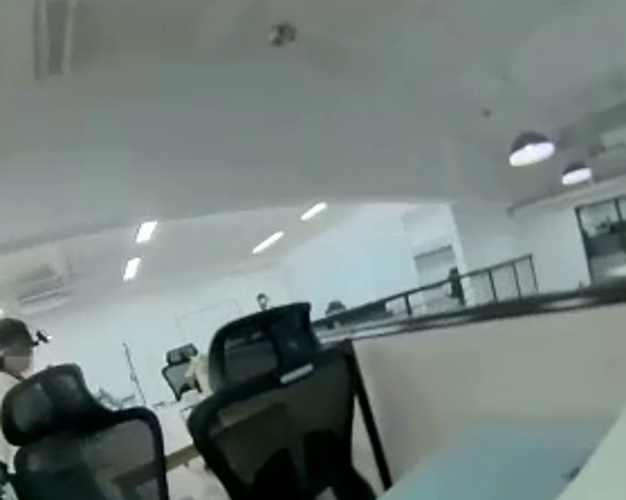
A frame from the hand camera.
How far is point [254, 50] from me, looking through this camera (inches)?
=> 117.4 in
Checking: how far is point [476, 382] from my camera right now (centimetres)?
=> 71.9 cm
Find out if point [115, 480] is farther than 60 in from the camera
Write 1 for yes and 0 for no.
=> 0
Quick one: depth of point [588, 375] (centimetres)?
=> 51.2 cm
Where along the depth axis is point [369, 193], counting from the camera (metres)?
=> 3.725 m
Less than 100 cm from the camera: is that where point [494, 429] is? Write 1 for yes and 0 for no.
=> 1
